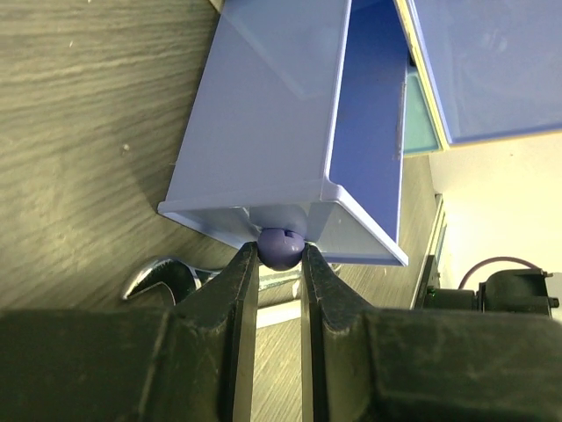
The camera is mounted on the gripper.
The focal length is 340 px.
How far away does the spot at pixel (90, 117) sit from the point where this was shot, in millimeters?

113 millimeters.

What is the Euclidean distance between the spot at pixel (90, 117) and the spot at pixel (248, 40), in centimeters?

7.1 centimeters.

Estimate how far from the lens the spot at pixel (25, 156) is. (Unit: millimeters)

97 millimeters.

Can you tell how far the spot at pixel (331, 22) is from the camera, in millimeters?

117 millimeters.

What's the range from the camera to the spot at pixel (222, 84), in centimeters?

14.2 centimeters.

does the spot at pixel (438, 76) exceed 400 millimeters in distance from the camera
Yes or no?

No.

